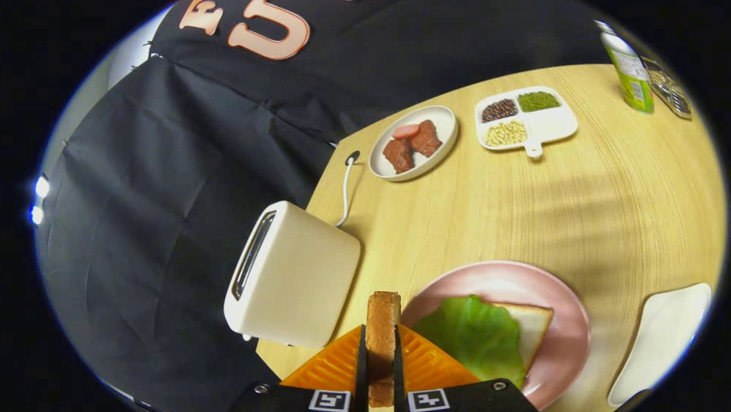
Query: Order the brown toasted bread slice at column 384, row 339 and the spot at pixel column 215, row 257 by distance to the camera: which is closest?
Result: the brown toasted bread slice at column 384, row 339
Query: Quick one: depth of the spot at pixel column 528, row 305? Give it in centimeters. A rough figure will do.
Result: 16cm
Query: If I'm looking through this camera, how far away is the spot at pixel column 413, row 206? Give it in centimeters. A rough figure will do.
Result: 36cm
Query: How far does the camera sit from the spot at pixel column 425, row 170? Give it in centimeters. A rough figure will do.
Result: 37cm
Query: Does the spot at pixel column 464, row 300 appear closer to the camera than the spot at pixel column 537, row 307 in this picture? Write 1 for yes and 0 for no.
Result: 0
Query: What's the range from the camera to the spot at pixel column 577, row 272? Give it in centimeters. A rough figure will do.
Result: 15cm
